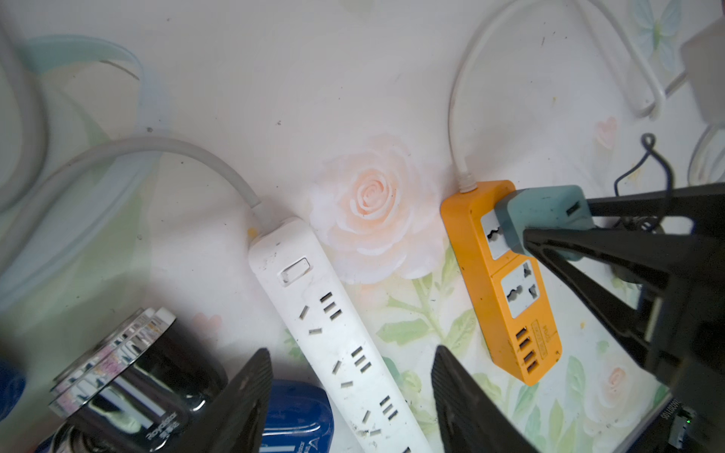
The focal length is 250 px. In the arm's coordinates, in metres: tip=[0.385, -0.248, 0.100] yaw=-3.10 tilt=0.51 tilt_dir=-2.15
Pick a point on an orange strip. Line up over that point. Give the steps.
Orange strip: at (509, 302)
Where the gripper would land: (322, 300)
Gap right in the picture ≈ 0.150 m
Gap up in the picture ≈ -0.018 m
Picture right, in the arm's axes = (cos(yaw), sin(yaw)) = (cos(-3.10), sin(-3.10)) = (-0.999, -0.042)
Picture up, in the arm's axes = (-sin(yaw), cos(yaw)) = (0.042, -0.999)
Move = gap right × picture right + gap up × picture up = 0.150 × (-0.999, -0.042) + (-0.018) × (0.042, -0.999) = (-0.151, 0.012) m
New position = tip + move = (0.385, -0.248) + (-0.151, 0.012) = (0.234, -0.236) m
Distance to move = √((-0.151)² + 0.012²) = 0.151 m
Lined up already (within 0.02 m)? 0.151 ≥ 0.02, so no
